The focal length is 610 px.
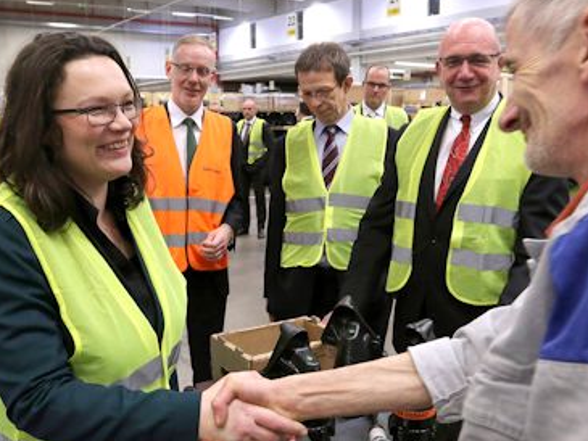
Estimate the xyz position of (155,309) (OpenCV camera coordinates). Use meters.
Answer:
(-0.28, 0.18, 1.21)

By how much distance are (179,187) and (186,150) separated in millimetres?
179

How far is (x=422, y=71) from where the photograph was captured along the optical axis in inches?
574

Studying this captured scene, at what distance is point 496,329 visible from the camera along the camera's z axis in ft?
3.47

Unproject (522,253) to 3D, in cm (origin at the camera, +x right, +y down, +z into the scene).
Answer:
(70, 10, 194)

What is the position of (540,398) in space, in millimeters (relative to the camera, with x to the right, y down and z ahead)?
(233, 169, 590)

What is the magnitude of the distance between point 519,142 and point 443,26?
958 centimetres

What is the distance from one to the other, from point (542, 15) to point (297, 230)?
2.27 m

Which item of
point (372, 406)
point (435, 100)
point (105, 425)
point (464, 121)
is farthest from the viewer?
point (435, 100)

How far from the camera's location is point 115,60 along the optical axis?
1.25m

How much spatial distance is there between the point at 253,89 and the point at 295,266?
12196 millimetres

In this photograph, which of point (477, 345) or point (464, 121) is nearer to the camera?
point (477, 345)

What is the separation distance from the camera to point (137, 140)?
5.03ft

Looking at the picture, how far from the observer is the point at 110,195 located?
1.34 metres

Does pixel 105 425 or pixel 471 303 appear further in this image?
pixel 471 303

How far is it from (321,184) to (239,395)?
189cm

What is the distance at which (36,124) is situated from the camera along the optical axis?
113 centimetres

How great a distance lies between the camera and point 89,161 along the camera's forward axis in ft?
3.92

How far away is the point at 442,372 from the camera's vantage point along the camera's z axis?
1.13 m

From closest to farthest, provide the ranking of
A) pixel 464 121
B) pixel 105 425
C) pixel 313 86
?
pixel 105 425 < pixel 464 121 < pixel 313 86

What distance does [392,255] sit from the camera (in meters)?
2.33

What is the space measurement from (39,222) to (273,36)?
633 inches

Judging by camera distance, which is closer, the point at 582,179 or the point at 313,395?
the point at 582,179
